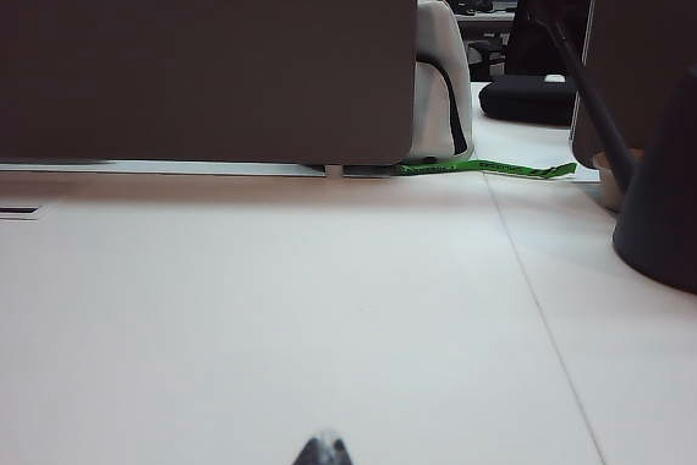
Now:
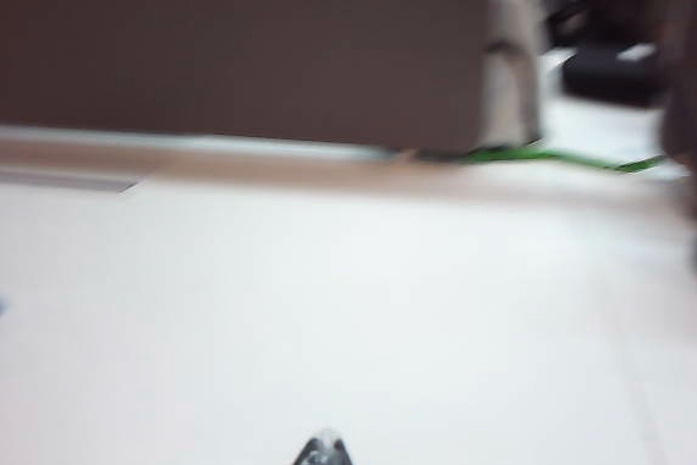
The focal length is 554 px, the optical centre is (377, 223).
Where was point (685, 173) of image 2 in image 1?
[599, 174]
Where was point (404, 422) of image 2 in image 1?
[333, 407]
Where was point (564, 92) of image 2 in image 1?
[485, 116]
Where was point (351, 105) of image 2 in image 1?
[278, 118]
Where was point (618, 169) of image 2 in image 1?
[540, 174]
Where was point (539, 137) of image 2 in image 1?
[467, 148]
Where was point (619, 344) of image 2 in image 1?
[546, 323]
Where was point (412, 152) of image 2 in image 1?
[343, 165]
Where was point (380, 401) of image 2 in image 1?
[308, 390]
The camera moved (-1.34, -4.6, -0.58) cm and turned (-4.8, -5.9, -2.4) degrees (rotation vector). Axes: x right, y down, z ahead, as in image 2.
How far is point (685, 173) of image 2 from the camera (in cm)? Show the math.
Match in image 1: (599, 174)
Lens distortion: small
Without the rotation = (599, 174) rotated by (4.8, 5.9, 2.4) degrees = (674, 134)
Parallax in y = 134 - 173 = -39 px
Pixels from centre = 134 - 223 = -89 px
Depth = (focal length × move down - pixels from centre × move ahead) / parallax = (554 × (-4.6) - (-89) × (-0.58)) / (-39) = (-2548.4 - 51.62) / (-39) = -2600.02 / (-39) = 66.7 cm
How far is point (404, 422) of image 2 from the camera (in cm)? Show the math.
Match in image 1: (333, 407)
Lens distortion: small
Without the rotation = (333, 407) rotated by (4.8, 5.9, 2.4) degrees = (384, 355)
Parallax in y = 355 - 422 = -67 px
Pixels from centre = 355 - 223 = 132 px
Depth = (focal length × move down - pixels from centre × move ahead) / parallax = (554 × (-4.6) - 132 × (-0.58)) / (-67) = (-2548.4 - (-76.56)) / (-67) = -2471.84 / (-67) = 36.9 cm
